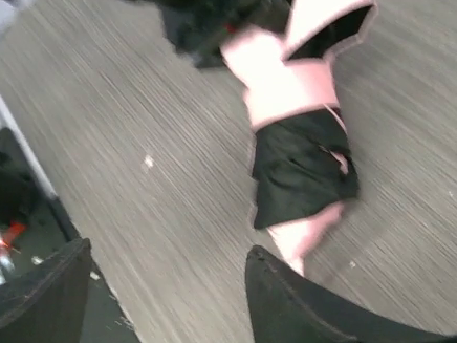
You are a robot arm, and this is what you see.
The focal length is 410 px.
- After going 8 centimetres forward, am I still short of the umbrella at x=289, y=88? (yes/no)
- Yes.
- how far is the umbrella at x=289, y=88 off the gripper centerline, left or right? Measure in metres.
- 0.076 metres right.
